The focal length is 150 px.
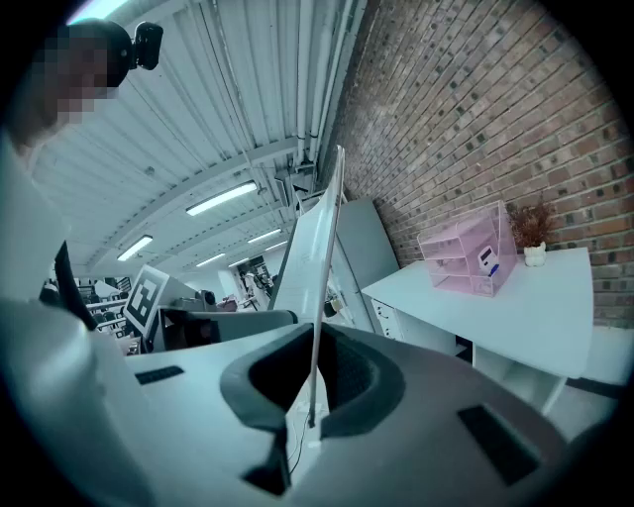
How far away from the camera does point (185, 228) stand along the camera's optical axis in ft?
9.27

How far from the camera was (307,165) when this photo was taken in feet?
6.84

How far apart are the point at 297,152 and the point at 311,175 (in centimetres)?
60.6

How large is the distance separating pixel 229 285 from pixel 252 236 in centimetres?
154.2

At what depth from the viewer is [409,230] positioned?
1134mm

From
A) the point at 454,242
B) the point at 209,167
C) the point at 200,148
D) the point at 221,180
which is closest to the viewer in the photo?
the point at 454,242

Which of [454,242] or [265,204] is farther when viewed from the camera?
[265,204]

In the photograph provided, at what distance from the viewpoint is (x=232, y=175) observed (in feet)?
6.78

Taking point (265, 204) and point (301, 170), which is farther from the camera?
point (265, 204)

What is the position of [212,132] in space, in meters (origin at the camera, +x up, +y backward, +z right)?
(1.379, -1.238, -1.198)

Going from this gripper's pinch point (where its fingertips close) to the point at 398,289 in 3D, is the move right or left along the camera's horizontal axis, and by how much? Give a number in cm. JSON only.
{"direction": "right", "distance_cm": 49.9}

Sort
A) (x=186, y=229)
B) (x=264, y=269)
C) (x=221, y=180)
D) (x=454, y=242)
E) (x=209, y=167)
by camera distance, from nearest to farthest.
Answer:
(x=454, y=242), (x=209, y=167), (x=221, y=180), (x=186, y=229), (x=264, y=269)

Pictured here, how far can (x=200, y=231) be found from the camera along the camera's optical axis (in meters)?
3.26

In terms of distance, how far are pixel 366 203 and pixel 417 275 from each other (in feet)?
2.68

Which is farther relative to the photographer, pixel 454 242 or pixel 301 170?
pixel 301 170

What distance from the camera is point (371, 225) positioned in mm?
1351

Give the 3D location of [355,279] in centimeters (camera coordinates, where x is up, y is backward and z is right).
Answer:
(-24.3, -128.7, 33.7)

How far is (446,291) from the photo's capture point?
21.15 inches

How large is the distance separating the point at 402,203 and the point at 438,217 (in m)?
0.33

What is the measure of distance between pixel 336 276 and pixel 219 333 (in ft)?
5.45

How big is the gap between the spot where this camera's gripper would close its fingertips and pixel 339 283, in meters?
1.65

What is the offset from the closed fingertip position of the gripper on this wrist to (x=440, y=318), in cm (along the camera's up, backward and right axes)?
(-18.5, -31.8, 45.0)

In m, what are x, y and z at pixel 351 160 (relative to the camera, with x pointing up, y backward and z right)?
(1.014, -1.496, 0.380)

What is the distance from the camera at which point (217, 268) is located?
3823mm

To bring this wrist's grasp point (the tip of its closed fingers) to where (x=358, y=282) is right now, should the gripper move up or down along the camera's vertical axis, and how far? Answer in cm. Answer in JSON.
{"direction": "down", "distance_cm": 21.7}

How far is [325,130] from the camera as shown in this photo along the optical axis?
5.459ft

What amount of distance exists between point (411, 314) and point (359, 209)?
3.425 feet
